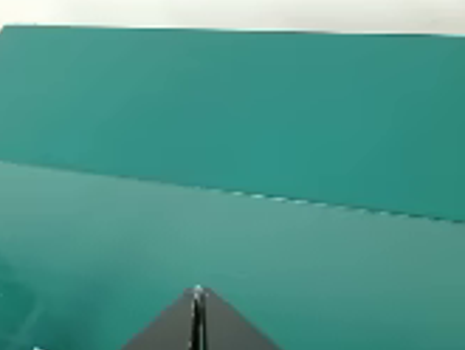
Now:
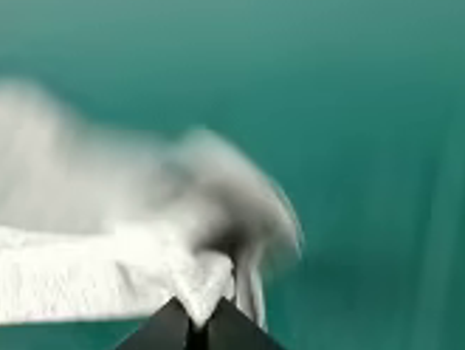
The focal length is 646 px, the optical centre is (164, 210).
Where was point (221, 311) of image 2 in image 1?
on the gripper
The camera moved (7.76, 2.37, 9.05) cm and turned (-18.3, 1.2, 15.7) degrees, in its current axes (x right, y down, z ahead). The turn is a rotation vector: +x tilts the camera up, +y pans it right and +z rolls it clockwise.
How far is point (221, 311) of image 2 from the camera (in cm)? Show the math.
In image 1: it moves with the camera, so can't triangulate
Depth by eye: about 14.8 cm
